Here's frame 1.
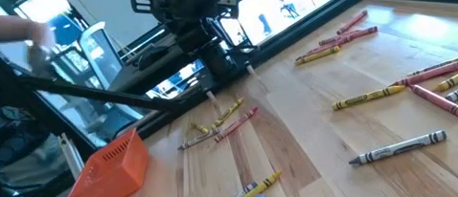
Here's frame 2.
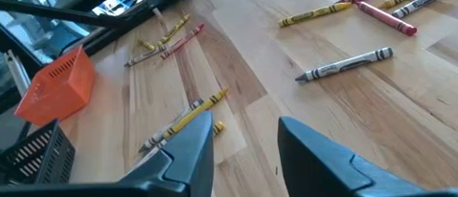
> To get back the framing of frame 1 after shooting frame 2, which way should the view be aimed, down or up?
up
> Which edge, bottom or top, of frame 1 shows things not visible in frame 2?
top
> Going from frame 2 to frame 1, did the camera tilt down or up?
up
